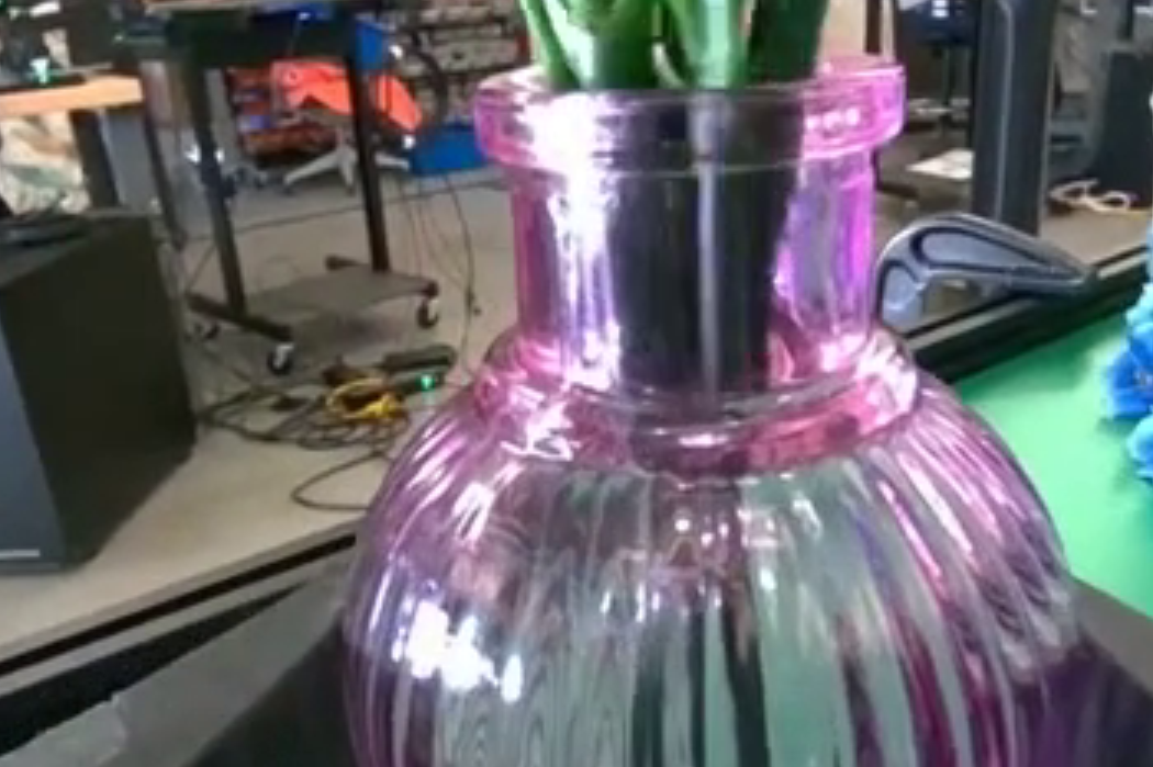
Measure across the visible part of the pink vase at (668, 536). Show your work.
True size ≈ 5.5 cm
Edge pixels: (364, 536), (1055, 536)
Apparent size = 1055 - 364 = 691 px
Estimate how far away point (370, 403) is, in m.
2.709
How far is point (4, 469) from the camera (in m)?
1.959
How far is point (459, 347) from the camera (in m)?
3.094
